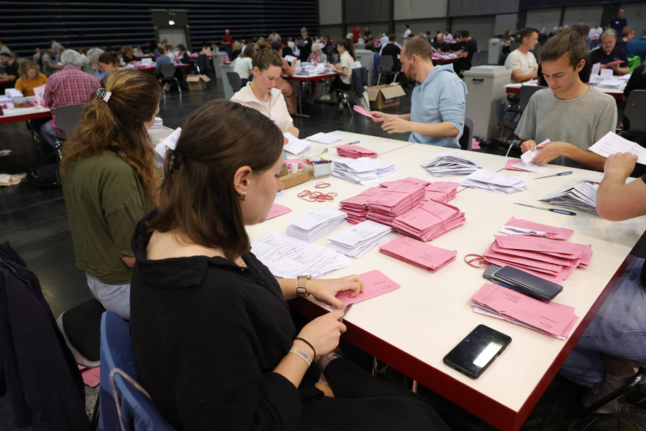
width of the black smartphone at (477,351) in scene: 7.1 cm
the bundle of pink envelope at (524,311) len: 22.4 cm
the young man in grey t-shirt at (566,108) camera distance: 189.1 cm
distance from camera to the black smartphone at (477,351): 90.6 cm
